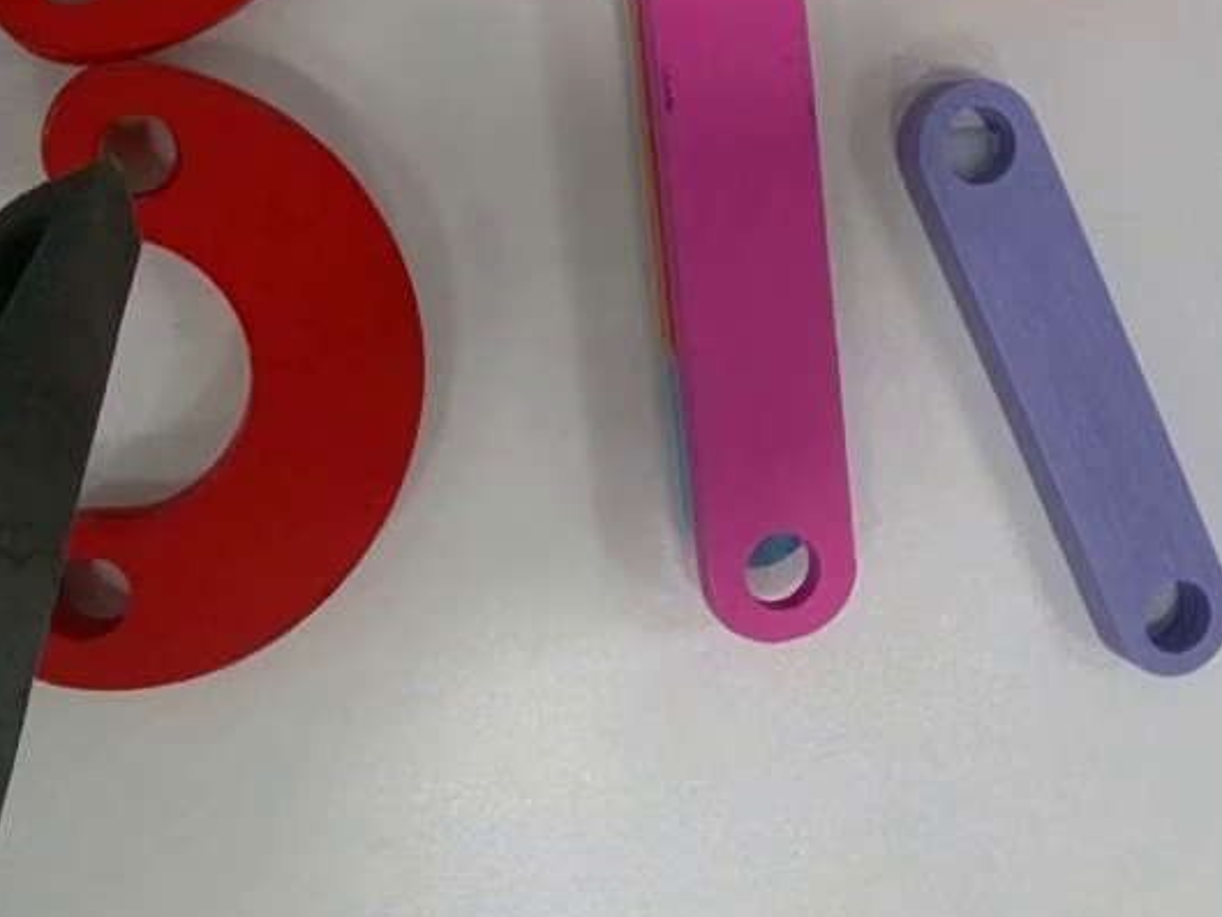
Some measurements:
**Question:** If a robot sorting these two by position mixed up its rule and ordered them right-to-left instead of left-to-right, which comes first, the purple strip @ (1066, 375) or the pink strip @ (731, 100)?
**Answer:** the purple strip

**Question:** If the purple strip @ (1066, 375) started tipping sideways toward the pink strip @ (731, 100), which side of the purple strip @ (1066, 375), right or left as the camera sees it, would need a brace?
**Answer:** left

